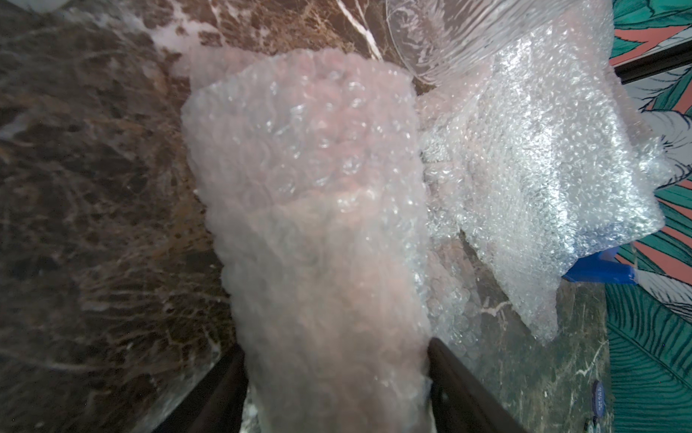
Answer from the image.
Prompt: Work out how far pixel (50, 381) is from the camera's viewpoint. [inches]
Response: Depth: 3.0 inches.

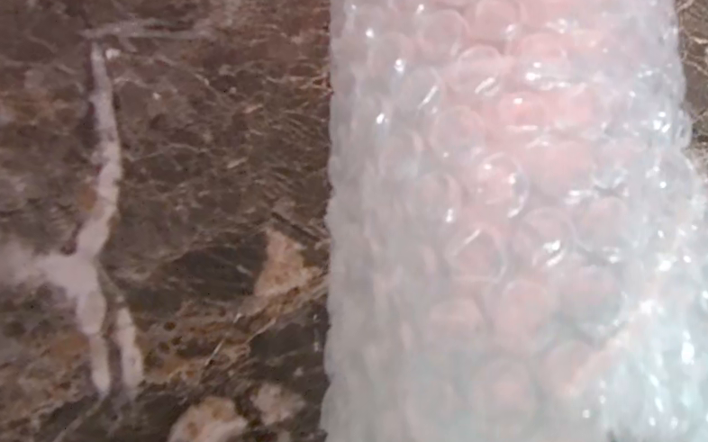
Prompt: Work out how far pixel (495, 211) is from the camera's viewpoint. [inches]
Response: Depth: 3.8 inches.

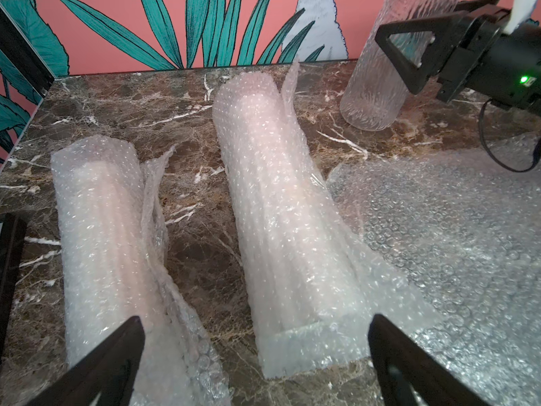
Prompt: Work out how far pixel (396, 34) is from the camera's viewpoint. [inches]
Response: Depth: 9.8 inches.

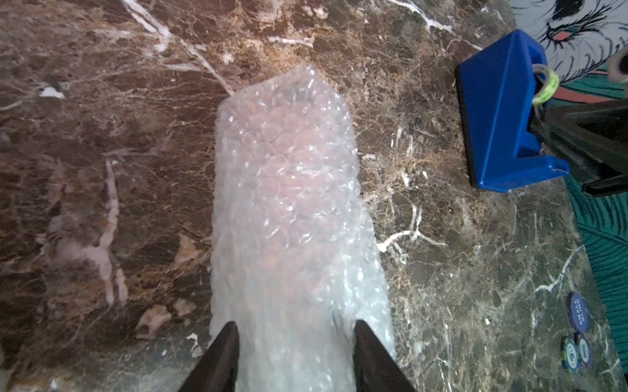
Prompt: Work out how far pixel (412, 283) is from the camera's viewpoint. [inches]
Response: Depth: 8.8 inches.

